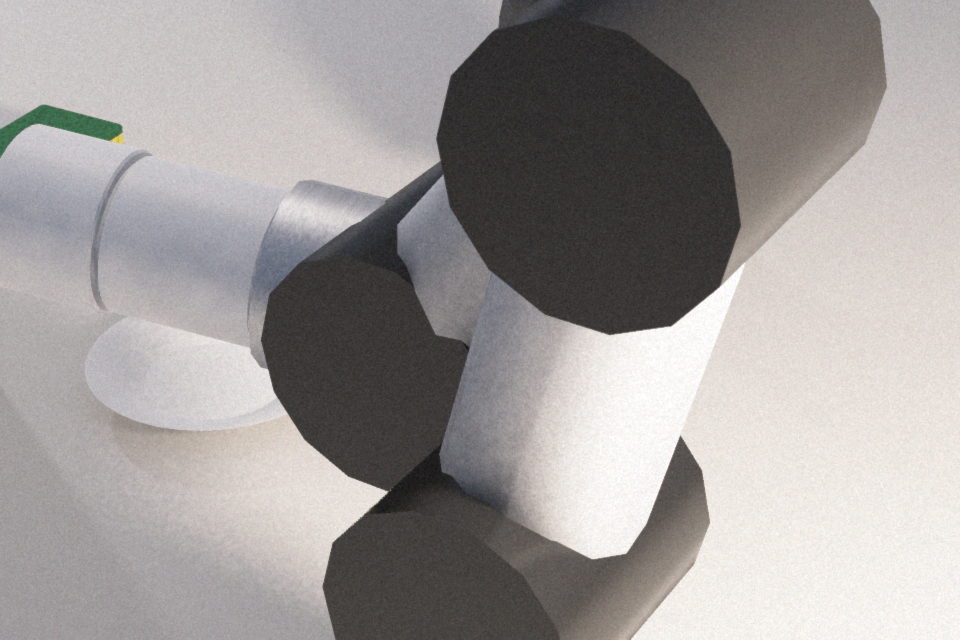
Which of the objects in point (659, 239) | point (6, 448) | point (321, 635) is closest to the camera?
point (659, 239)

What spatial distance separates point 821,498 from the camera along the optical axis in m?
1.09

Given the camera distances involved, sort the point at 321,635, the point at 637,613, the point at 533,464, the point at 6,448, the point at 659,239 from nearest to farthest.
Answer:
the point at 659,239 < the point at 533,464 < the point at 637,613 < the point at 321,635 < the point at 6,448

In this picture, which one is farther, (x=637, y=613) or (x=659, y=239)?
(x=637, y=613)

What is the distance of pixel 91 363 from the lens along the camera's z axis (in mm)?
1166

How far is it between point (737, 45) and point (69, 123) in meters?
0.84

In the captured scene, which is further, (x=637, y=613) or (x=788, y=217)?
(x=637, y=613)

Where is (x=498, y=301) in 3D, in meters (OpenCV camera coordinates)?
(0.006, -0.006, 0.709)

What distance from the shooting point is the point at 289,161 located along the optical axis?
1.42 metres

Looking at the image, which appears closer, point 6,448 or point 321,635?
point 321,635

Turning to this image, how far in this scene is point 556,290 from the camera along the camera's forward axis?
659 mm

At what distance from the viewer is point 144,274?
2.787ft

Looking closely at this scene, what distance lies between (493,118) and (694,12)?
0.07 m

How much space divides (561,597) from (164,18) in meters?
0.98

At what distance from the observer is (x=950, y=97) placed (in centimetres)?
150.7

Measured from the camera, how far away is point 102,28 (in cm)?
160.5

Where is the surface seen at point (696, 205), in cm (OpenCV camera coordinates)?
(6.3, -3.3, 61.7)

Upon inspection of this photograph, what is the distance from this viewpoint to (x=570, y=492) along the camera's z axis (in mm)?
725

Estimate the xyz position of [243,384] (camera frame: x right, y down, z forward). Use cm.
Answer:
(-13.1, 3.6, 117.3)

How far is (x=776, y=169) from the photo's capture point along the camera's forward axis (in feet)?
2.06

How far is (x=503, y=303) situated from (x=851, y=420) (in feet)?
1.61

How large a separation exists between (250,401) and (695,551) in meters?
0.40

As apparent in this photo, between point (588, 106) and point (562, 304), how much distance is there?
2.75 inches
